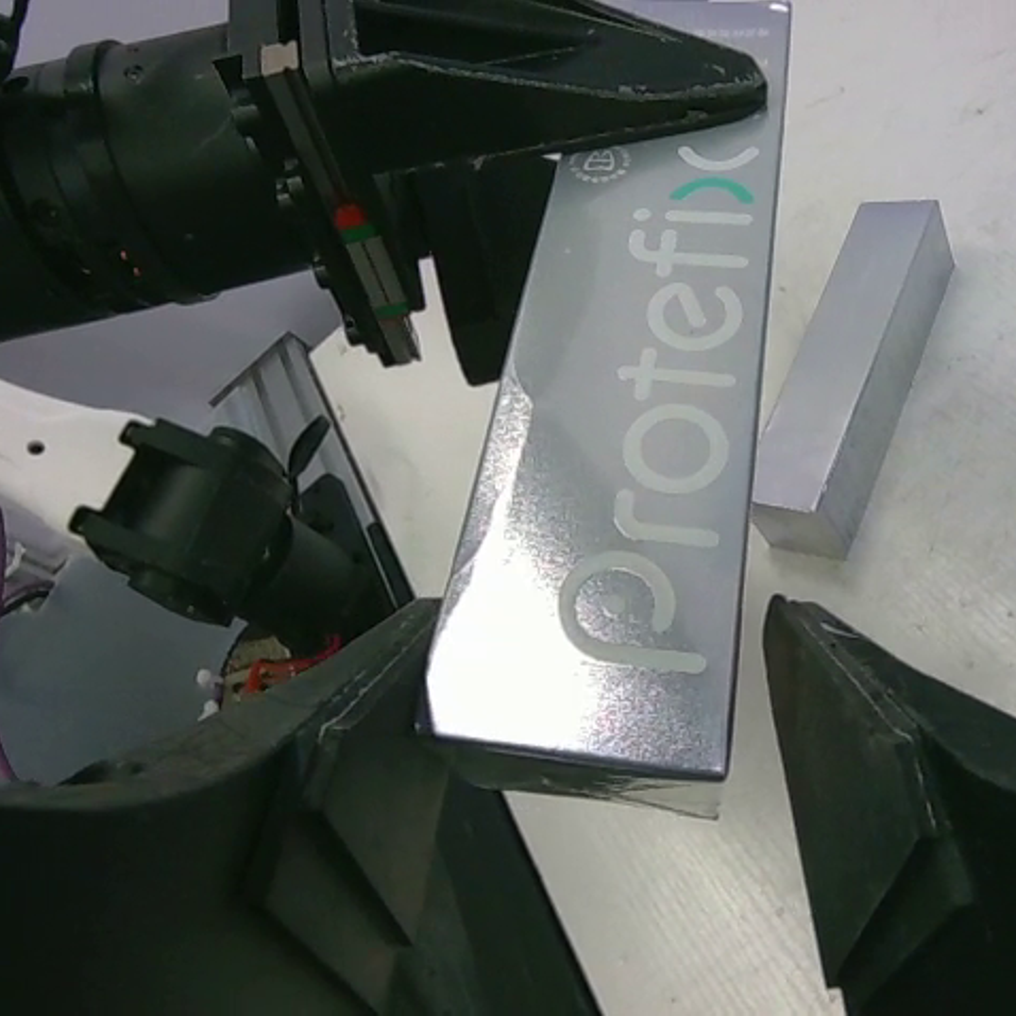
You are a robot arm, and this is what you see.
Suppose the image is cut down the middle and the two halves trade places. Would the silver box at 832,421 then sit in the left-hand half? Yes.
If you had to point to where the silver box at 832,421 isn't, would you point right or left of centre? Left.
